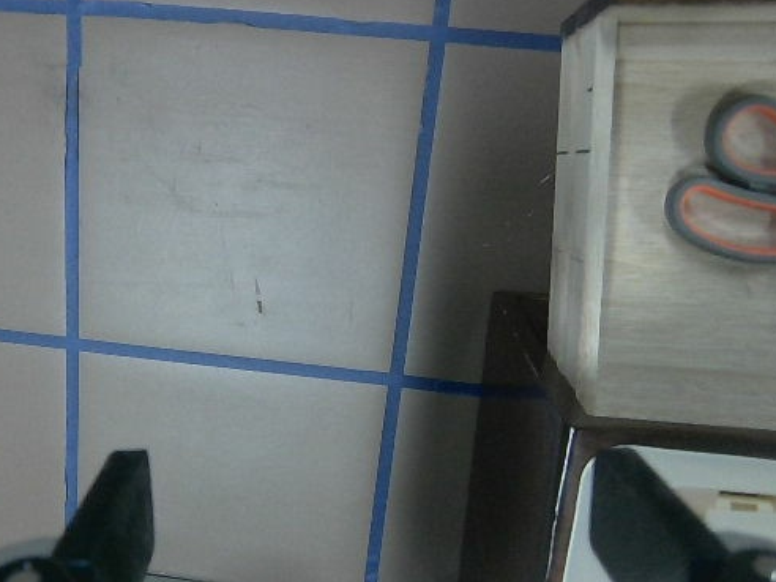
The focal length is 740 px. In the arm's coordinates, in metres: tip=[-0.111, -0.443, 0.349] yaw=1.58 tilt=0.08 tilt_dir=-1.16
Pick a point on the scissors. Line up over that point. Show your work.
Scissors: at (745, 212)
Where the gripper would land: (387, 211)
Error right in the picture ≈ 0.176 m
Error up in the picture ≈ 0.017 m
Picture right, in the arm's axes = (cos(yaw), sin(yaw)) = (cos(1.58), sin(1.58)) = (-0.009, 1.000)
Picture up, in the arm's axes = (-sin(yaw), cos(yaw)) = (-1.000, -0.009)
Move = error right × picture right + error up × picture up = 0.176 × (-0.009, 1.000) + 0.017 × (-1.000, -0.009) = (-0.019, 0.176) m
Target = tip + move = (-0.111, -0.443) + (-0.019, 0.176) = (-0.130, -0.267) m
Length of the move = √((-0.019)² + 0.176²) = 0.177 m
Lined up before moving (within 0.02 m)? 0.177 ≥ 0.02, so no
